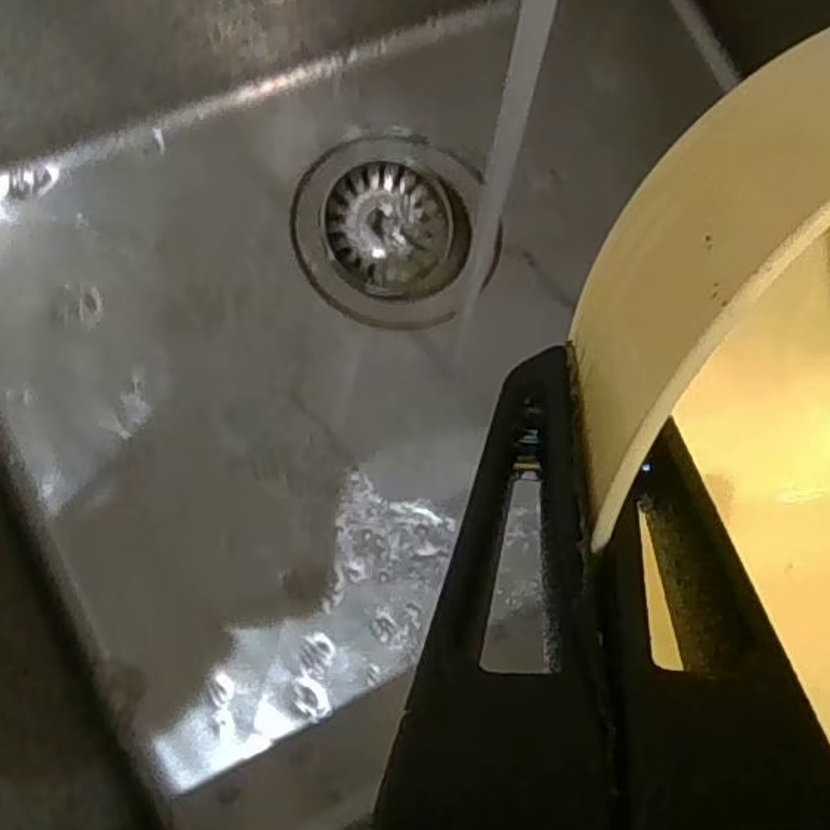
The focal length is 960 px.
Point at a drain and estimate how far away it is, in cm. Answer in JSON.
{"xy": [381, 217], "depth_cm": 54.3}
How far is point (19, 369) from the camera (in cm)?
49.4
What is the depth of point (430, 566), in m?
0.50
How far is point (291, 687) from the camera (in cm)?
47.8
